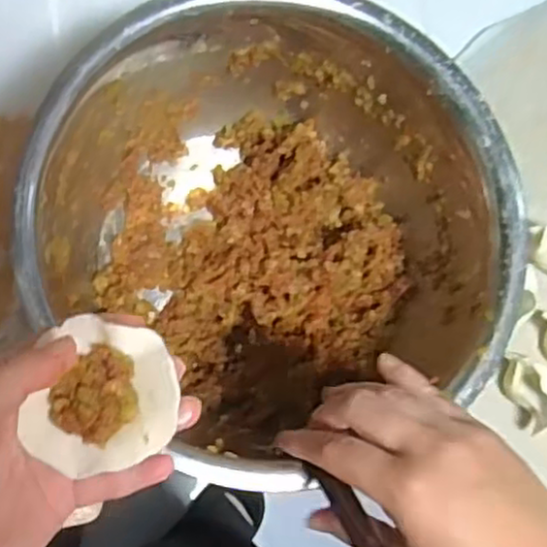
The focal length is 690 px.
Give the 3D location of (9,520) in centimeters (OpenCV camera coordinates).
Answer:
(-10.5, 9.9, 25.6)

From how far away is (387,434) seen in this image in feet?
1.113

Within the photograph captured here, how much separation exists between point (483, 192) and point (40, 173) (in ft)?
0.860

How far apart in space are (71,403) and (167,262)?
23.1 centimetres

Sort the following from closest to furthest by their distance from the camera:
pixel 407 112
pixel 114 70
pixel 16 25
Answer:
pixel 114 70 < pixel 407 112 < pixel 16 25

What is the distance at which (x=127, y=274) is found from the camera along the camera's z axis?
0.483 m

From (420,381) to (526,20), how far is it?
0.376 metres

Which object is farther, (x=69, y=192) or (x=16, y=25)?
(x=16, y=25)

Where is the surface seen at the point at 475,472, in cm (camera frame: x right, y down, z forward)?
(8.6, 8.9, 33.0)

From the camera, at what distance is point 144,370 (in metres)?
0.283

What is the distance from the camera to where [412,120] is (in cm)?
47.8

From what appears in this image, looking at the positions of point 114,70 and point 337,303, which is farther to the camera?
point 337,303

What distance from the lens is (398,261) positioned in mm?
514

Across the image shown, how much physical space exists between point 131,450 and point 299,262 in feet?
0.841

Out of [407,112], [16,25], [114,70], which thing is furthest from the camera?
[16,25]

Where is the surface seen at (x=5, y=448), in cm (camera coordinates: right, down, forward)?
(-10.9, 7.2, 26.2)

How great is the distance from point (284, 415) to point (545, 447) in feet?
0.707

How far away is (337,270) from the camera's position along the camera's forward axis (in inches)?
19.83

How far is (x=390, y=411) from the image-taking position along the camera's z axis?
348 millimetres

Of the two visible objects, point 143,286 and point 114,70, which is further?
point 143,286

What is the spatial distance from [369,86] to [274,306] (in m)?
0.157

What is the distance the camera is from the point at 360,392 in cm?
35.7

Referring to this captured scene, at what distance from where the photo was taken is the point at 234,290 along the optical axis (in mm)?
493
